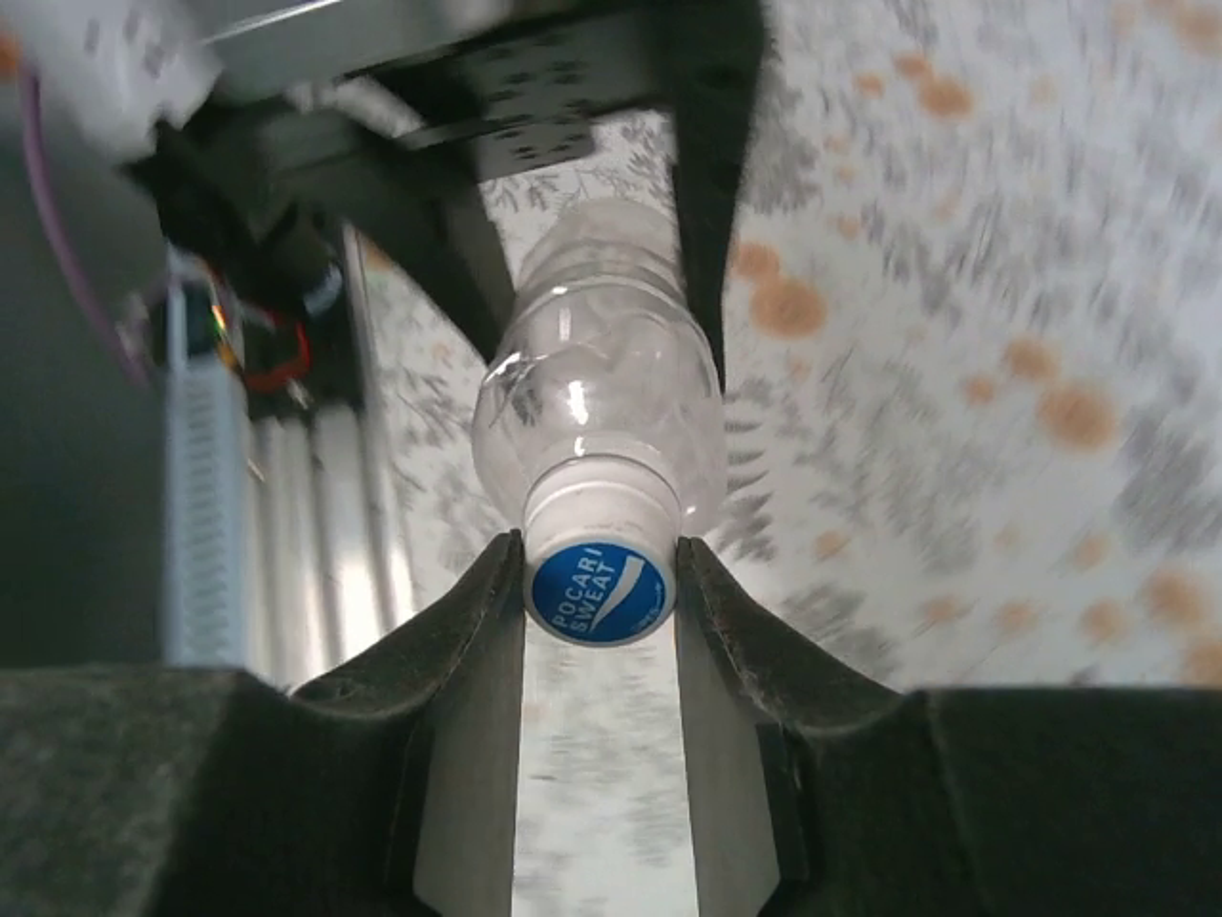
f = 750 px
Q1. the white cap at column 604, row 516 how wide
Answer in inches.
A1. 1.1

